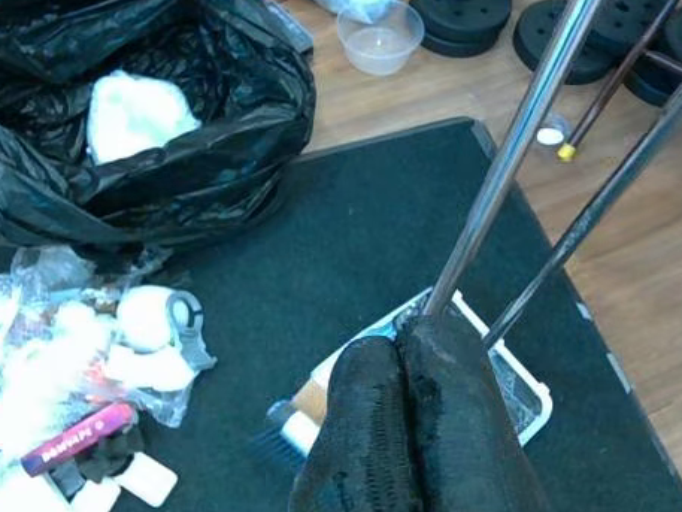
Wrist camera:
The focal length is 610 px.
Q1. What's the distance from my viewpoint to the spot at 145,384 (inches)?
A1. About 29.8 inches

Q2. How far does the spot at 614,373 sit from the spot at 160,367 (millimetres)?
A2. About 627 millimetres

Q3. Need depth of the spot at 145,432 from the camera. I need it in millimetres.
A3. About 764 millimetres

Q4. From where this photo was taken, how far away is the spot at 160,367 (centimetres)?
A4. About 77.0 centimetres

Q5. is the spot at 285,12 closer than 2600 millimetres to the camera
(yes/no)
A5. Yes

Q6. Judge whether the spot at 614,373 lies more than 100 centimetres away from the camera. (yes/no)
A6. No

